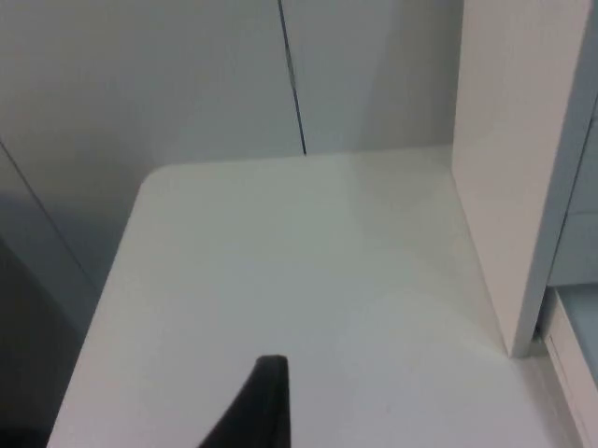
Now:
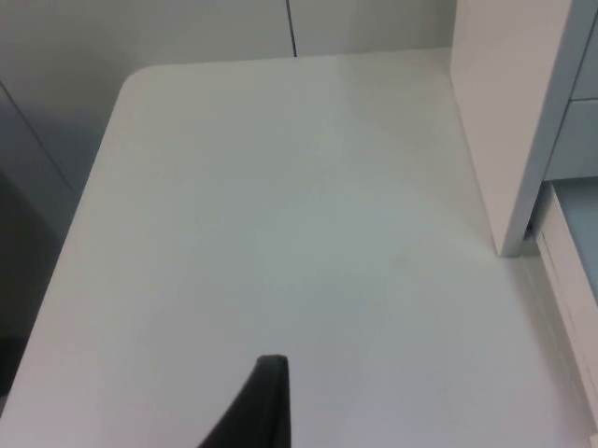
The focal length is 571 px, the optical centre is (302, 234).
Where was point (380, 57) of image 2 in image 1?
[386, 154]
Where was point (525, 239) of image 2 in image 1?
[534, 340]
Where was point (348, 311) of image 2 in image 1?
[359, 413]
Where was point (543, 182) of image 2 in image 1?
[547, 287]
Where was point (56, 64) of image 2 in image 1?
[78, 162]
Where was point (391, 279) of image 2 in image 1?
[402, 379]
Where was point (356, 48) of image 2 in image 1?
[362, 146]
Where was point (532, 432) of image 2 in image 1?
out of view
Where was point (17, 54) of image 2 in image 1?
[41, 153]
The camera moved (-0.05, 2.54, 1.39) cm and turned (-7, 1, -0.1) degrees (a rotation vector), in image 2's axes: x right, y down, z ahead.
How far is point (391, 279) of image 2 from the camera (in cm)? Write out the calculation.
Match in image 1: (402, 379)
Lens distortion: small
With the camera's turn undone = (402, 379) rotated by (7, -1, 0.1) degrees = (389, 306)
Shift in y = 306 - 279 = 27 px
Pixels from centre = 306 - 234 = 72 px
Depth = (focal length * move down - pixels from centre * move ahead) / shift = (571 * 2.54 - 72 * 1.39) / 27 = (1450.34 - 100.08) / 27 = 1350.26 / 27 = 50.0 cm
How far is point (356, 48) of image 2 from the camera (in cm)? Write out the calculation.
Match in image 1: (362, 146)
Lens distortion: small
With the camera's turn undone = (362, 146) rotated by (7, -1, 0.1) degrees = (354, 73)
Shift in y = 73 - 48 = 25 px
Pixels from centre = 73 - 234 = -161 px
Depth = (focal length * move down - pixels from centre * move ahead) / shift = (571 * 2.54 - (-161) * 1.39) / 25 = (1450.34 - (-223.79)) / 25 = 1674.13 / 25 = 67.0 cm
